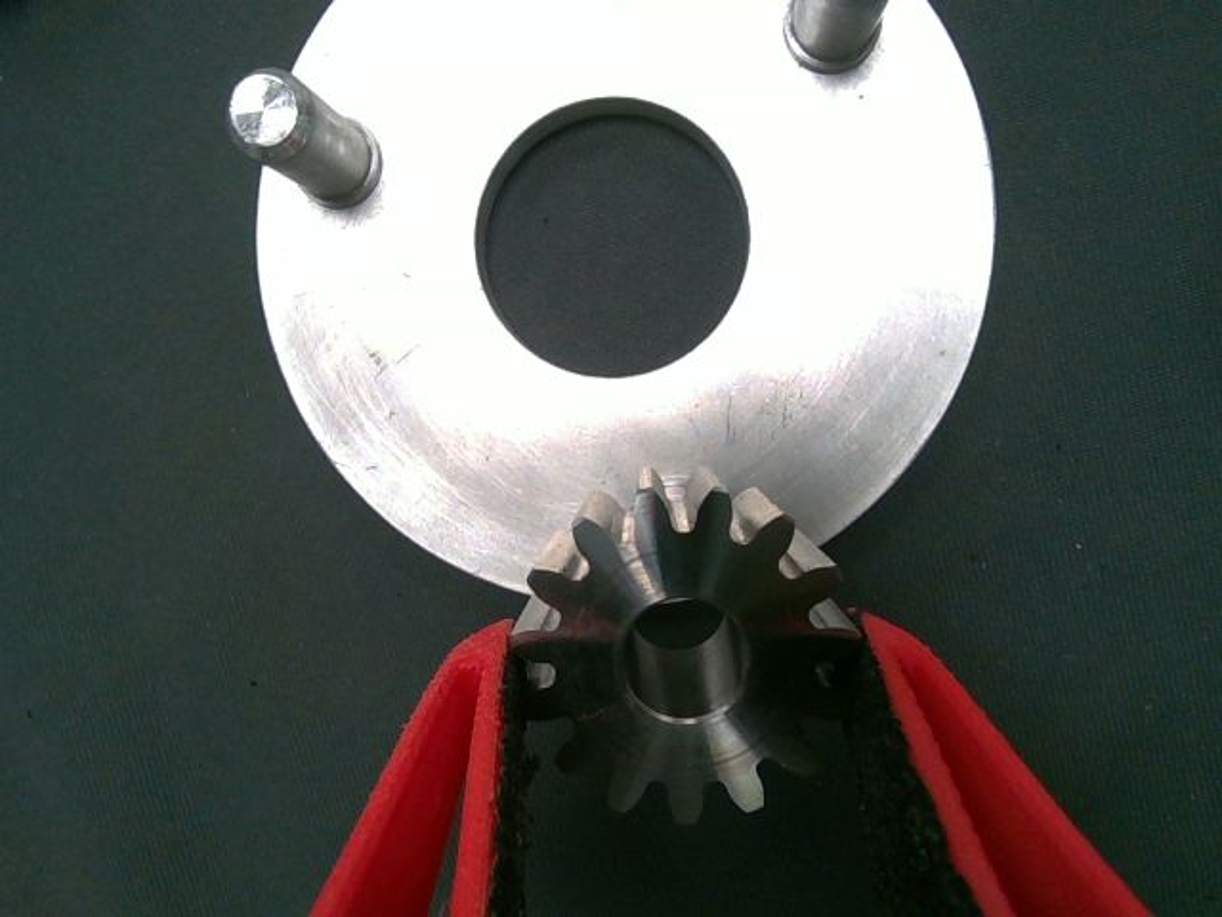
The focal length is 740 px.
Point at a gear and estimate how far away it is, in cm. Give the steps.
Position in the image: (707, 591)
Edges: (553, 538), (813, 760)
Span in the image = sqrt((813 - 553)^2 + (760 - 538)^2) = 342 px
Real span ≈ 4.3 cm
Depth = focal length * real span / span in the image = 740 * 4.3 / 342 = 9.3 cm
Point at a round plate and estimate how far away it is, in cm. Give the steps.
Position in the image: (816, 390)
Edges: (264, 295), (984, 295)
Span in the image = 984 - 264 = 720 px
Real span ≈ 12.9 cm
Depth = focal length * real span / span in the image = 740 * 12.9 / 720 = 13.3 cm
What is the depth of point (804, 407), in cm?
13.1
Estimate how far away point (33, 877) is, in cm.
15.6
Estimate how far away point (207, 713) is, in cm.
15.1
